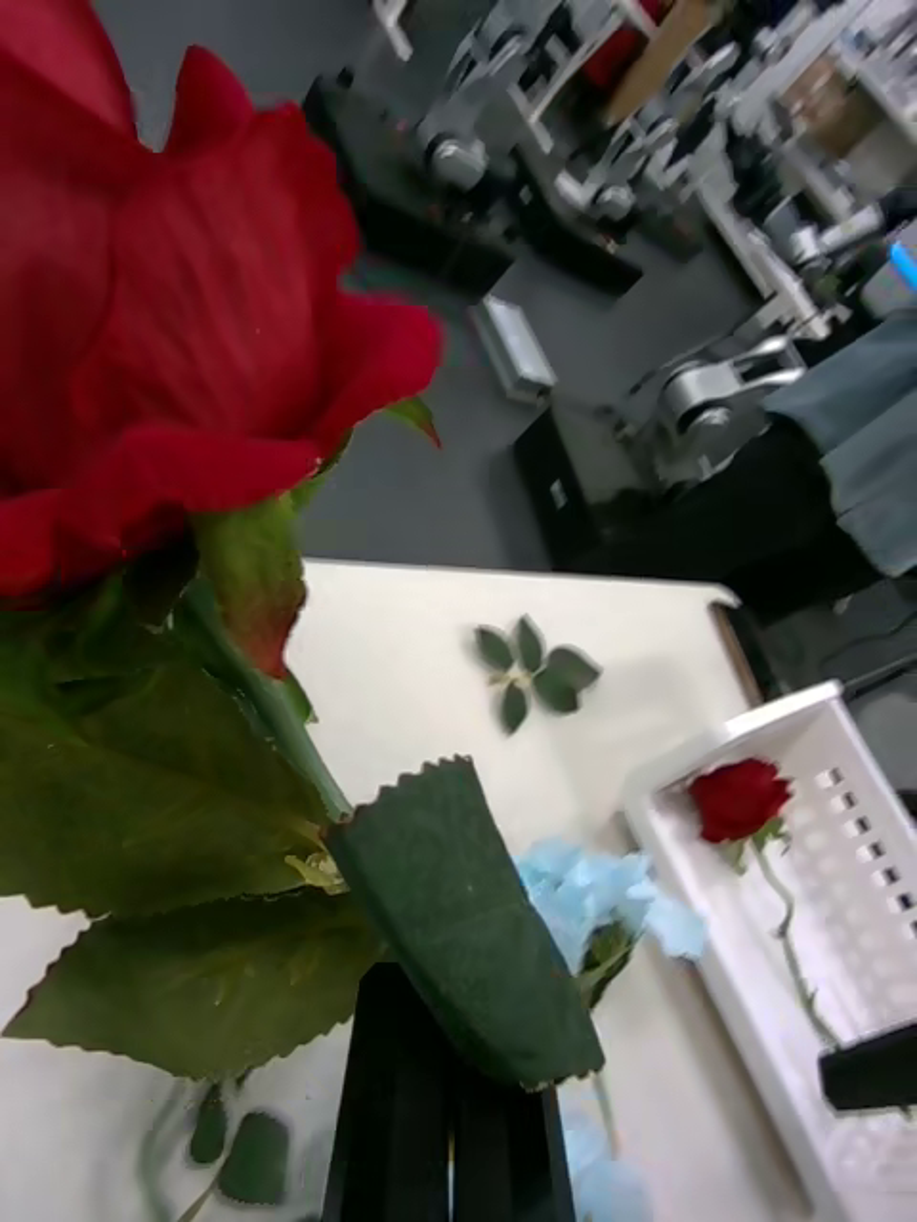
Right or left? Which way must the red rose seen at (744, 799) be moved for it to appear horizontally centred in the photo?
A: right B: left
B
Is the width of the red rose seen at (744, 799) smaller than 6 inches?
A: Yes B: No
A
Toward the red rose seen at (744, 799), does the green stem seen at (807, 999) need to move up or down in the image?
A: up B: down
A
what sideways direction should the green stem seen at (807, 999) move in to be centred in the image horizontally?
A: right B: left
B
